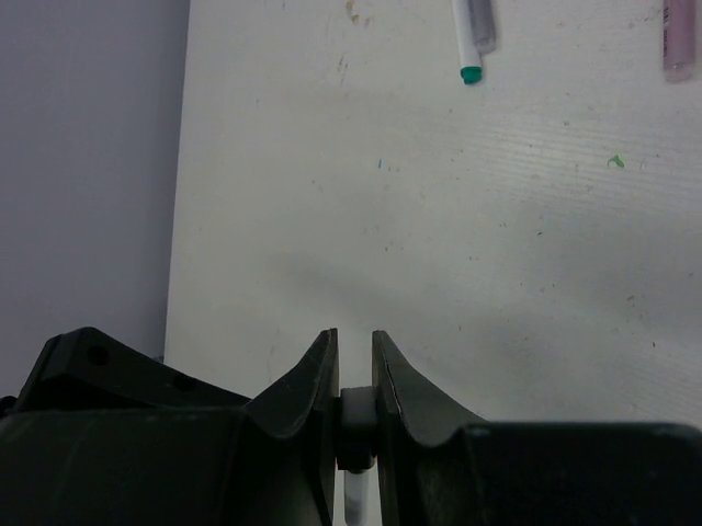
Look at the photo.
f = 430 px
How long would a straight line from the surface at (252, 364) to the surface at (215, 293) be? Report lengths in cm. Leave out the unit.
Answer: 10.6
How long would a straight line from the surface at (148, 266) to the surface at (272, 75) be? Report lengths in cm. Leave out the unit.
Answer: 35.9
How long would a straight line from the surface at (98, 173) to the surface at (519, 334) be? Report lengths in cm. Leave out the unit.
Answer: 54.5
What's the depth of the surface at (252, 364) in this frame? Report lengths in cm. Leave out the unit.
Answer: 46.7
I need to know which is nearer the camera, the surface at (148, 266) or the surface at (598, 92).
Answer: surface at (598, 92)
Depth of the surface at (519, 334) from the viewer? Report lengths in cm. Leave out the unit.
Answer: 25.6
